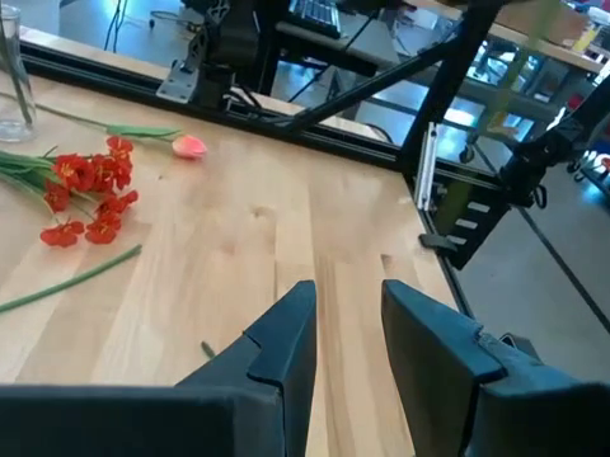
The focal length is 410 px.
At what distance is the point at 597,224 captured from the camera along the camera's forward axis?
129.50 inches

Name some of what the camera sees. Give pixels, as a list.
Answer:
- clear vase [1,70]

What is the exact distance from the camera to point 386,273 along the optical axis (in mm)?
521

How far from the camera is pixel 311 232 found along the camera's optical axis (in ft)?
1.764

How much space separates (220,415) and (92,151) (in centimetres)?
57.3

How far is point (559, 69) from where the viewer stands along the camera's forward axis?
265.9cm

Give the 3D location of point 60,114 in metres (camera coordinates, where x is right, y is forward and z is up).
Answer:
(-0.339, 0.571, 0.158)

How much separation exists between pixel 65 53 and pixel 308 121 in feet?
1.368

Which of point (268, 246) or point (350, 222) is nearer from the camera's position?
point (268, 246)

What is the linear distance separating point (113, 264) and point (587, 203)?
4.158 meters

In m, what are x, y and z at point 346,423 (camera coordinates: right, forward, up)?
(0.035, 0.346, -0.165)

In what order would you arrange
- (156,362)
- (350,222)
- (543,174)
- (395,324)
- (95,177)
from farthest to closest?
(543,174)
(350,222)
(95,177)
(156,362)
(395,324)

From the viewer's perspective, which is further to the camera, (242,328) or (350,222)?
(350,222)

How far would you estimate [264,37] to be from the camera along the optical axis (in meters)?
1.097

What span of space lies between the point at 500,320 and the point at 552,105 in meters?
1.471

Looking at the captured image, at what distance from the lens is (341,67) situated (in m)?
1.171

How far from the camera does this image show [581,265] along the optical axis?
267.0cm

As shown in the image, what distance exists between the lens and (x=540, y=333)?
2003mm
